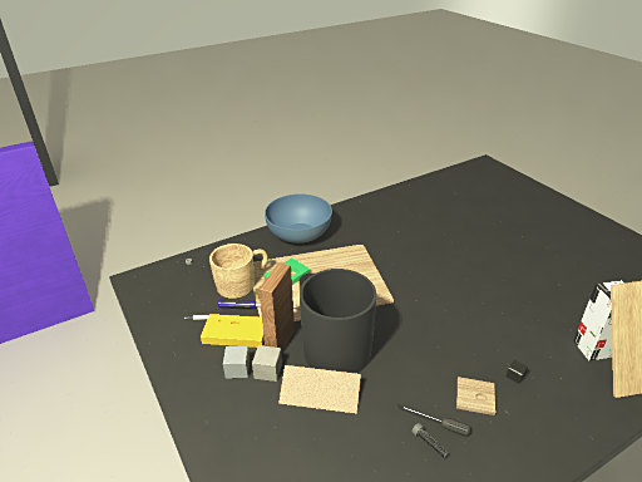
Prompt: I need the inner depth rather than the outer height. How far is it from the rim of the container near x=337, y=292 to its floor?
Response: roughly 13.7cm

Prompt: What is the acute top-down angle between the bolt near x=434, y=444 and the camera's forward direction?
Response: roughly 39 degrees

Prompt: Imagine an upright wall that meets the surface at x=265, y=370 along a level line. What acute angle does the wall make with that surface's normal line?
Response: roughly 88 degrees

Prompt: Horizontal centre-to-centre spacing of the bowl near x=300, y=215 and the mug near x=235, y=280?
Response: roughly 22.6cm

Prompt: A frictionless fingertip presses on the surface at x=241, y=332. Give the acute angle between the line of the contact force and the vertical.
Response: roughly 1 degree

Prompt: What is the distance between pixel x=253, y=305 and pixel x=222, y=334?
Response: roughly 9.7cm

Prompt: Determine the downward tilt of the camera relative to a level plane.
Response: roughly 36 degrees

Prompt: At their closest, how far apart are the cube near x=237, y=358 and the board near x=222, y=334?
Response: roughly 3.3cm

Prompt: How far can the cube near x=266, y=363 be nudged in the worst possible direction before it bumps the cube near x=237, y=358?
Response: roughly 1.1cm

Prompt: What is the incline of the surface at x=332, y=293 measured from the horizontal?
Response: roughly 89 degrees

